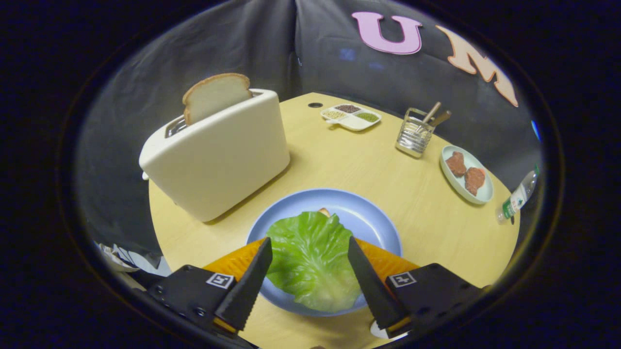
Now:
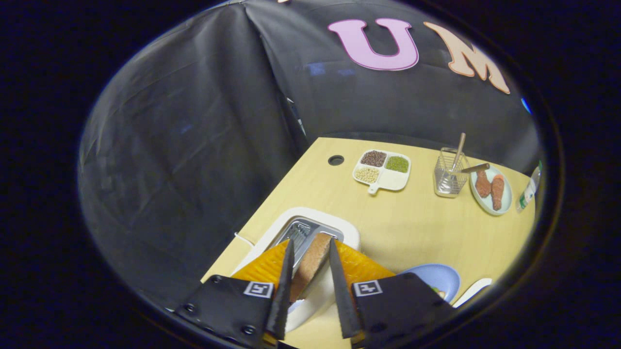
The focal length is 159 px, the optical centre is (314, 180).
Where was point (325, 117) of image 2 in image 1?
[324, 78]
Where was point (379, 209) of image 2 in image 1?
[329, 138]
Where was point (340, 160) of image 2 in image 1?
[318, 105]
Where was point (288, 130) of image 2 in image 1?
[289, 80]
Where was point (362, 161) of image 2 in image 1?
[335, 107]
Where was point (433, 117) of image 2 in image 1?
[423, 98]
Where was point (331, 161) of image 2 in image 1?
[311, 104]
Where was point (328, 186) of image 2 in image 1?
[296, 118]
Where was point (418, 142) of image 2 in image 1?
[403, 118]
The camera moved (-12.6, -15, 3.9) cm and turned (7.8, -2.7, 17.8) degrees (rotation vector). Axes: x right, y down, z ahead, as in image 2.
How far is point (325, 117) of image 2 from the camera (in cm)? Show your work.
Match in image 1: (324, 78)
Lens distortion: too large to triangulate
Depth: about 63.2 cm
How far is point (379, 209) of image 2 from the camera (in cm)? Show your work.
Match in image 1: (329, 138)
Lens distortion: too large to triangulate
Depth: about 34.9 cm
